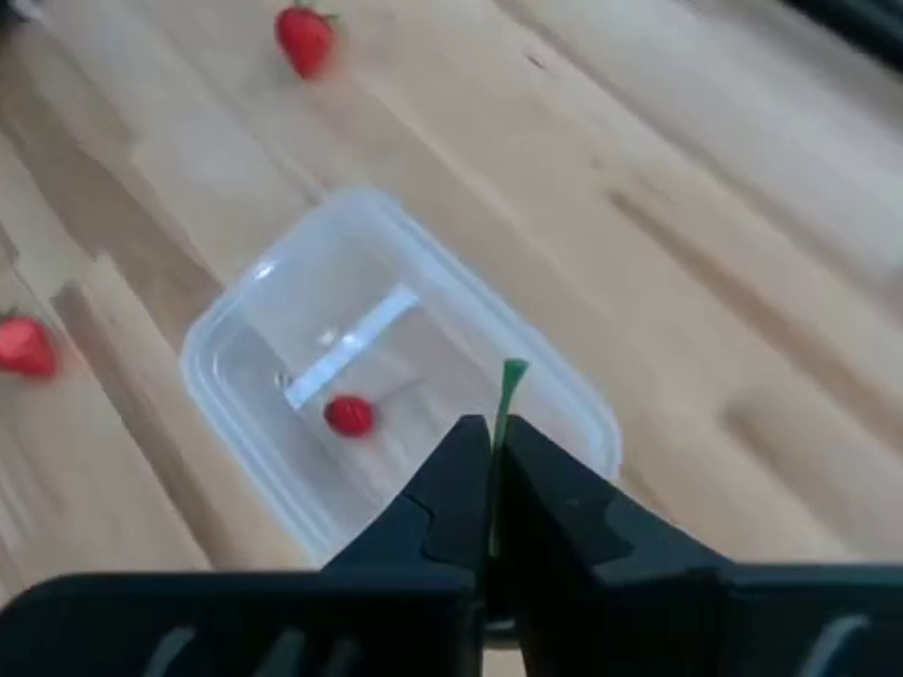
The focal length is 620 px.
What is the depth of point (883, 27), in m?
0.295
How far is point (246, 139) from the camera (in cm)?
36.8
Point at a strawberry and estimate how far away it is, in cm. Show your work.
Pixel: (10, 337)
Endpoints: (15, 314), (15, 373)
Apparent size = 373 - 314 = 59 px
Real size: about 3.2 cm
Distance = focal length * real size / apparent size = 620 * 3.2 / 59 = 33.6 cm
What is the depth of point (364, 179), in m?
0.345
